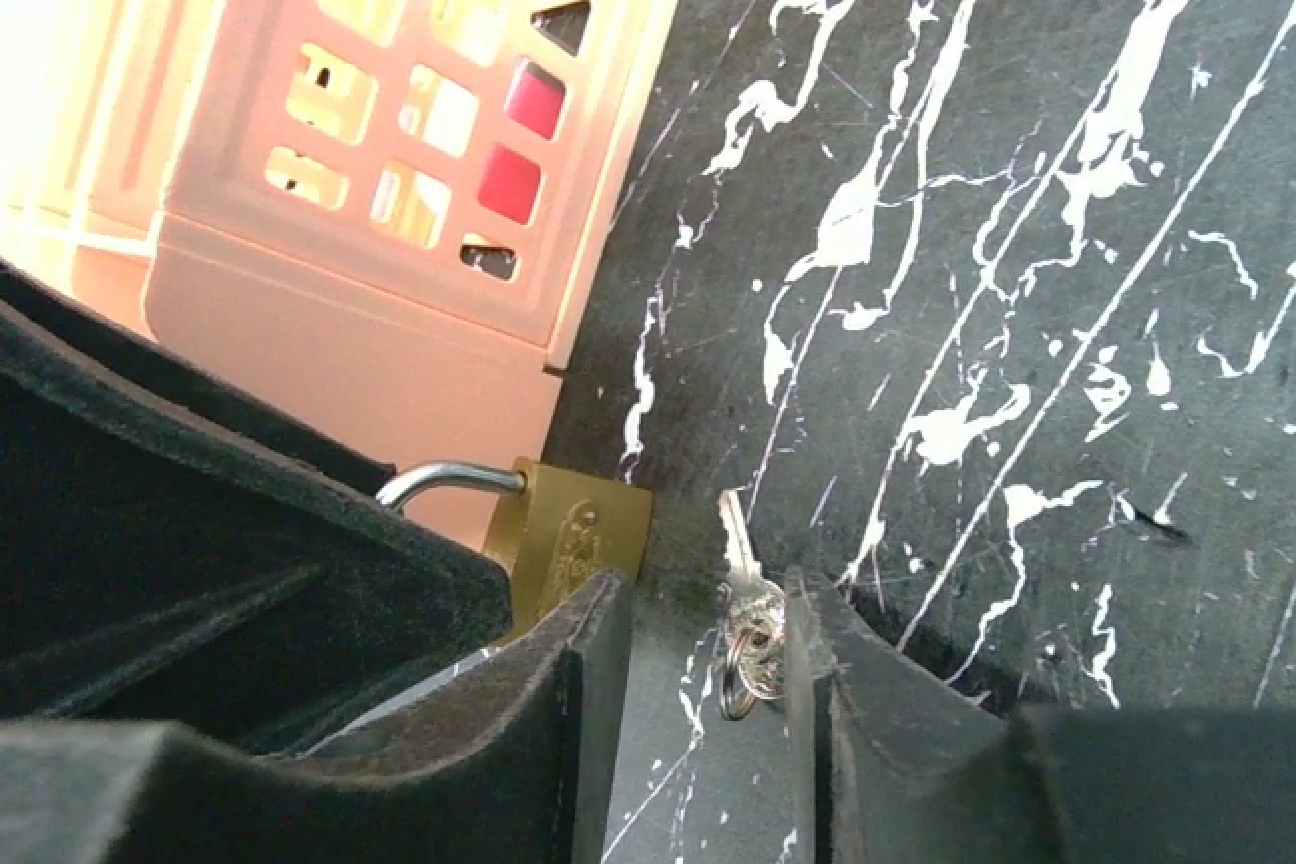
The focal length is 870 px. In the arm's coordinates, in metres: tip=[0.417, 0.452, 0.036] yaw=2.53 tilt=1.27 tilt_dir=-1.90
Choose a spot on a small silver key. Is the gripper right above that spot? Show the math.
Small silver key: pixel (751, 628)
Spot straight below the gripper: (704, 588)
Offset right in the image ≈ -0.002 m
Offset up in the image ≈ -0.005 m
Image right, in the arm's axes = (cos(yaw), sin(yaw)) = (cos(2.53), sin(2.53)) = (-0.819, 0.574)
Image up, in the arm's axes = (-sin(yaw), cos(yaw)) = (-0.574, -0.819)
Move = offset right × image right + offset up × image up = -0.002 × (-0.819, 0.574) + (-0.005) × (-0.574, -0.819) = (0.005, 0.003) m
Target = tip + move = (0.417, 0.452) + (0.005, 0.003) = (0.422, 0.455) m
Distance to move = √(0.005² + 0.003²) = 0.006 m
Lined up (within 0.02 m)? 0.006 < 0.02, so yes
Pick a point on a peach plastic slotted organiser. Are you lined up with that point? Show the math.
Peach plastic slotted organiser: pixel (317, 194)
Spot straight below the gripper: (704, 588)
Offset right in the image ≈ -0.055 m
Offset up in the image ≈ 0.078 m
Image right, in the arm's axes = (cos(yaw), sin(yaw)) = (cos(2.53), sin(2.53)) = (-0.819, 0.574)
Image up, in the arm's axes = (-sin(yaw), cos(yaw)) = (-0.574, -0.819)
Move = offset right × image right + offset up × image up = -0.055 × (-0.819, 0.574) + 0.078 × (-0.574, -0.819) = (0.000, -0.095) m
Target = tip + move = (0.417, 0.452) + (0.000, -0.095) = (0.417, 0.357) m
Distance to move = √(0.000² + (-0.095)²) = 0.095 m
Lined up (within 0.02 m)? 0.095 ≥ 0.02, so no
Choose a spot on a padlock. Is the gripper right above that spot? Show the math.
Padlock: pixel (570, 518)
Spot straight below the gripper: (704, 588)
Offset right in the image ≈ -0.031 m
Offset up in the image ≈ 0.017 m
Image right, in the arm's axes = (cos(yaw), sin(yaw)) = (cos(2.53), sin(2.53)) = (-0.819, 0.574)
Image up, in the arm's axes = (-sin(yaw), cos(yaw)) = (-0.574, -0.819)
Move = offset right × image right + offset up × image up = -0.031 × (-0.819, 0.574) + 0.017 × (-0.574, -0.819) = (0.016, -0.032) m
Target = tip + move = (0.417, 0.452) + (0.016, -0.032) = (0.433, 0.420) m
Distance to move = √(0.016² + (-0.032)²) = 0.036 m
Lined up (within 0.02 m)? 0.036 ≥ 0.02, so no
